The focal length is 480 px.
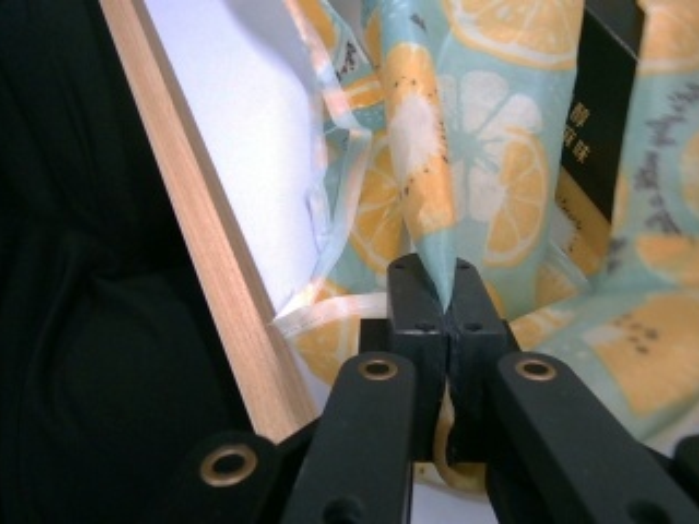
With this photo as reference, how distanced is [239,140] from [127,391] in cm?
14.0

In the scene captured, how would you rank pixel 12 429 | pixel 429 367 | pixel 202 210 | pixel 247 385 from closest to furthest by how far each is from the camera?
pixel 429 367 < pixel 247 385 < pixel 202 210 < pixel 12 429

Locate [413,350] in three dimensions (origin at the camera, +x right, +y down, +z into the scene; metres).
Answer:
(0.011, 0.015, 0.079)

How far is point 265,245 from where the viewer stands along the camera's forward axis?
163 millimetres

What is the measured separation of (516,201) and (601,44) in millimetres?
62

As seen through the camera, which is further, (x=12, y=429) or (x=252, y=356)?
(x=12, y=429)

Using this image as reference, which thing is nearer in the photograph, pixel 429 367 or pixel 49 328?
pixel 429 367

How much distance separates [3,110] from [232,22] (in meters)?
0.181

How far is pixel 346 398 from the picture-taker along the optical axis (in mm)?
64

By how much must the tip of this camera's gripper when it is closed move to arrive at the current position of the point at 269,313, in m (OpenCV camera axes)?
(-0.044, 0.011, 0.054)

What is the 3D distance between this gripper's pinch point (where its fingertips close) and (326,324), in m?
0.034

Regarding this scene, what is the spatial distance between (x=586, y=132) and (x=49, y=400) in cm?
26.3

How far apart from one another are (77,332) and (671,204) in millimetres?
271

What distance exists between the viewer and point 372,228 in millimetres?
141

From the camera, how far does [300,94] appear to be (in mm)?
195

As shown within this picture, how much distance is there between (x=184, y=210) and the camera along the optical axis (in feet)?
0.609

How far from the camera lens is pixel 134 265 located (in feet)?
0.948

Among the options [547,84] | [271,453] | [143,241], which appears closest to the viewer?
[271,453]

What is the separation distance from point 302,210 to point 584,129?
10.3 centimetres

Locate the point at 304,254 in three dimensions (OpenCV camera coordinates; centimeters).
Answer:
(-1.5, -0.3, 16.3)

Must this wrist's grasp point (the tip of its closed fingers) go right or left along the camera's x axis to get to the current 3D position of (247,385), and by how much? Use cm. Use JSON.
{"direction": "left", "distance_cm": 5.1}

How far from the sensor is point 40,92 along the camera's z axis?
1.032 ft

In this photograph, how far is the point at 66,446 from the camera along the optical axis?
229 millimetres

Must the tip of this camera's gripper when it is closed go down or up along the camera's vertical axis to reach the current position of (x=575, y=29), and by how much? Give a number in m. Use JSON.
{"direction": "up", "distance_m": 0.074}

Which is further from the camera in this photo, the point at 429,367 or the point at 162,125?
the point at 162,125

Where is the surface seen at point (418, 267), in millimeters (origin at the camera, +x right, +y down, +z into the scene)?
(16, 1, 108)

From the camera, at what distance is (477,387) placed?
3.09 inches
